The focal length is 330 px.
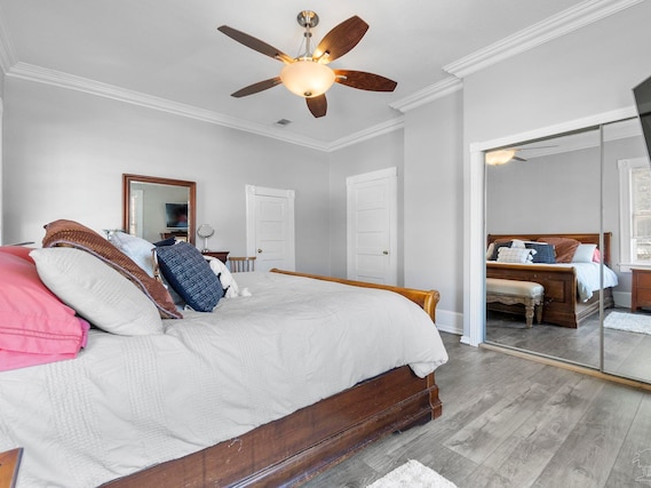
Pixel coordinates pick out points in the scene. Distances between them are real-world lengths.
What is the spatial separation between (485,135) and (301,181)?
302cm

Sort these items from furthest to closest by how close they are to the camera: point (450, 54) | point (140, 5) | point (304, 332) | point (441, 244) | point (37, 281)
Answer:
point (441, 244), point (450, 54), point (140, 5), point (304, 332), point (37, 281)

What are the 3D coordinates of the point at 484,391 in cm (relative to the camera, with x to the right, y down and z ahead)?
(110, 102, 226)

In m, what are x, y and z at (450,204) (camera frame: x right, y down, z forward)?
(1.41, -0.45, 3.68)

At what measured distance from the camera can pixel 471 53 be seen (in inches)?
122

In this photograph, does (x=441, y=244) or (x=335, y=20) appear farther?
(x=441, y=244)

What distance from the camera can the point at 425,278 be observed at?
3.96 metres

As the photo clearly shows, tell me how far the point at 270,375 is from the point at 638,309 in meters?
2.86

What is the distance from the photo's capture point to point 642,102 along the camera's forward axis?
6.77 ft

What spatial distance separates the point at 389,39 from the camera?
2882 mm

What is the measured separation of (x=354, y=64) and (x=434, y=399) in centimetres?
304

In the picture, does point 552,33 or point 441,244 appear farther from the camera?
point 441,244

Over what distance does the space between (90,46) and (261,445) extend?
11.8ft

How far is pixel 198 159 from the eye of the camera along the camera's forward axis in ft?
14.3

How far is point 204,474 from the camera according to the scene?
1.15 metres

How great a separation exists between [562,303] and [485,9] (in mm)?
2589

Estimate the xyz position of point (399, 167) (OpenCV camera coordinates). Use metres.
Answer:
(1.08, -1.10, 4.72)

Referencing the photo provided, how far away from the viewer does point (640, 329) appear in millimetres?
2450

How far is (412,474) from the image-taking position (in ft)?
4.75

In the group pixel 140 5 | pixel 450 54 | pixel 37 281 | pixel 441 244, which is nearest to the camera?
pixel 37 281

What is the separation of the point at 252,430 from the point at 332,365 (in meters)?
0.40

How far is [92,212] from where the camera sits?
3.63m
